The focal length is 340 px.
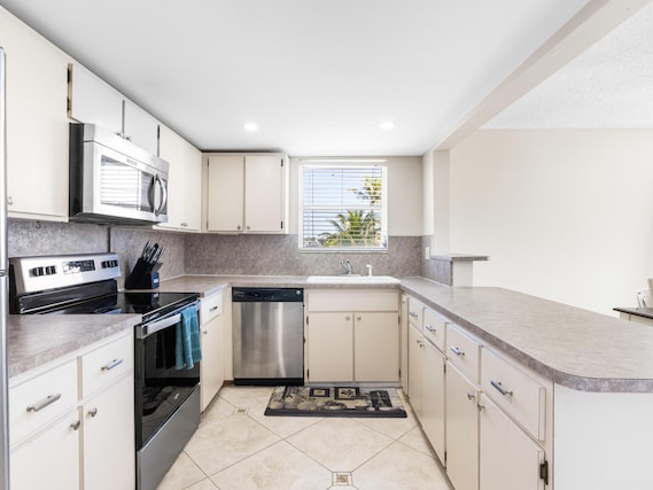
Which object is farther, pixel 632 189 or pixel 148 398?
pixel 632 189

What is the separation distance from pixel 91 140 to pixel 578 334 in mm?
2264

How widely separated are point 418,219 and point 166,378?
2.76 m

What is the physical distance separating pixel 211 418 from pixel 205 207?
1.88m

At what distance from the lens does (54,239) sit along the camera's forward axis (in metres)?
1.87

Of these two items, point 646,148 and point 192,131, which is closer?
point 192,131

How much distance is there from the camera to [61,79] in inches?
60.3

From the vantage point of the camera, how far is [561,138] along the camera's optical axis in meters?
3.40

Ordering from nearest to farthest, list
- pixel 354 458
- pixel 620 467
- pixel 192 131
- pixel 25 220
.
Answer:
pixel 620 467
pixel 25 220
pixel 354 458
pixel 192 131

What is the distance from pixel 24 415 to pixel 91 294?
1.20 metres

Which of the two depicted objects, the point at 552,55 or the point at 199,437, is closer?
the point at 552,55

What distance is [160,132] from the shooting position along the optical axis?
247 centimetres

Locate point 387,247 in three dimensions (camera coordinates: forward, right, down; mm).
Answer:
(3654, 647, 24)

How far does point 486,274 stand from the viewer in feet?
11.2

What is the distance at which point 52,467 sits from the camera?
3.62 feet

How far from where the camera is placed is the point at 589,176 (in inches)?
134

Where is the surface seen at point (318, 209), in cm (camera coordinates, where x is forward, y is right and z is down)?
(372, -9, -39)

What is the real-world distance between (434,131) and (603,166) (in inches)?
76.1

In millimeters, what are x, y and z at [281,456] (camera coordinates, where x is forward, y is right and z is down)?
(2071, -274, 1286)

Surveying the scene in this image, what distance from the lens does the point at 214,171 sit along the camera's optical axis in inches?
131

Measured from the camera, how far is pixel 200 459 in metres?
2.02

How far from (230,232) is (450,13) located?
2.57 m

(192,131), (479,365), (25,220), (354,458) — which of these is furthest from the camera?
(192,131)
